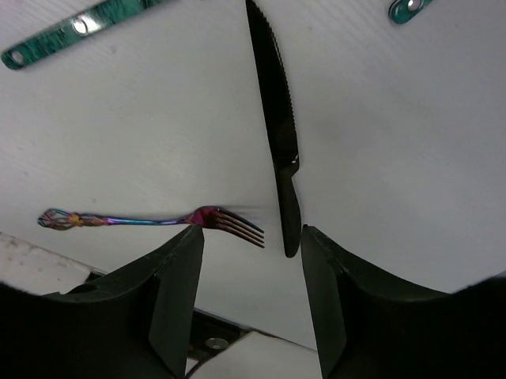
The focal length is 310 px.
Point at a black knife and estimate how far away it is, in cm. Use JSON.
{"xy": [274, 92], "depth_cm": 19.8}
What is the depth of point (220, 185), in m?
0.25
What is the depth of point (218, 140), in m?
0.22
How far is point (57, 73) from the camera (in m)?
0.19
